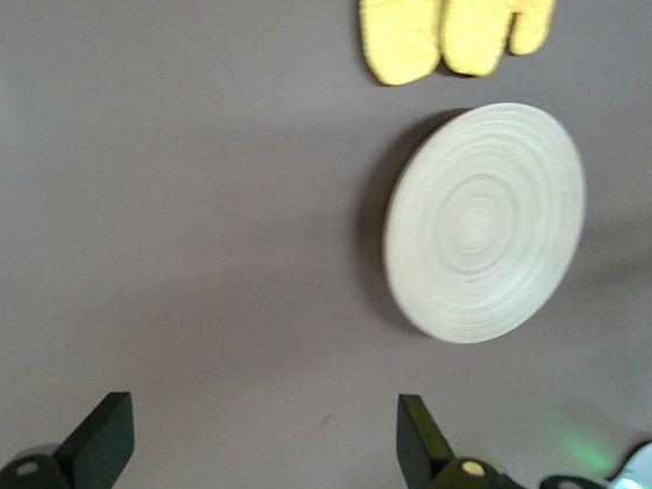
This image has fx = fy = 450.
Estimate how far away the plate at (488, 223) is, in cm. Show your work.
Real size ~ 29.7 cm
Opposite edges: (427, 334), (539, 111)
Apparent size = sqrt((539 - 427)**2 + (334 - 111)**2) = 250 px
Depth = focal length * real size / apparent size = 450 * 29.7 / 250 = 53.5 cm
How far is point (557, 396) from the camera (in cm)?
73.9
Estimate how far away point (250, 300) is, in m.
0.508
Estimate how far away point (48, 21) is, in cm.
37.8
